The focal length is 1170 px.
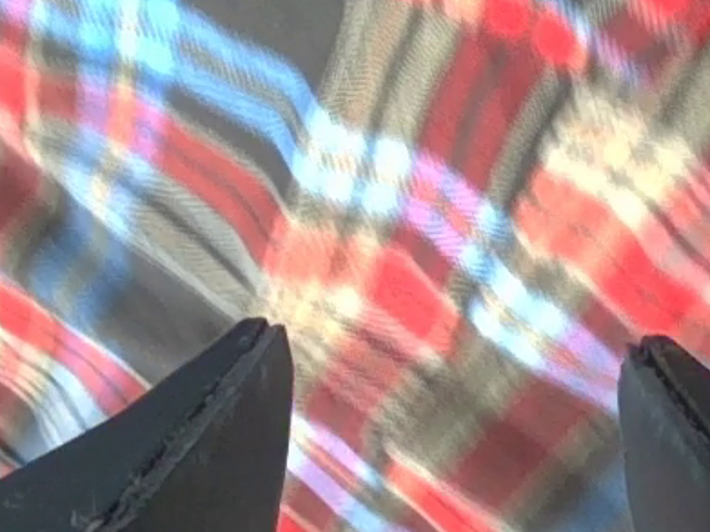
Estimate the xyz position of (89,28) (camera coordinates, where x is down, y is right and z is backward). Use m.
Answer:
(-0.055, -0.061, -0.275)

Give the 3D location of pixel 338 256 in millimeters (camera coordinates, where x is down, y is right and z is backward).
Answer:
(-2, -3, -273)

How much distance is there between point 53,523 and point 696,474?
5.3cm

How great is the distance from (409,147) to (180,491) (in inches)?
6.05

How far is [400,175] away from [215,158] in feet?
0.180

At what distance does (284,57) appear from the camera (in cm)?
25.6

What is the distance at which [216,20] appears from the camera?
26.1cm

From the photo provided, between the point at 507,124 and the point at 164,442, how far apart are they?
13.9 cm

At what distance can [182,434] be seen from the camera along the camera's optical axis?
10.7 centimetres

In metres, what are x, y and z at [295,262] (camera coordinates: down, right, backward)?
(-0.001, -0.013, -0.279)

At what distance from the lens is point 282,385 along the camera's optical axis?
15.1 cm

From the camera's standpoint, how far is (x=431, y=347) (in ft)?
0.904

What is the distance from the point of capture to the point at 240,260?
0.971 feet

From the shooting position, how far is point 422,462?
29.9 centimetres

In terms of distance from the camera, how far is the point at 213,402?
116 millimetres

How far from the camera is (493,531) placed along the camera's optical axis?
0.299 meters

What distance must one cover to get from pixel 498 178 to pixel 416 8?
0.039 m
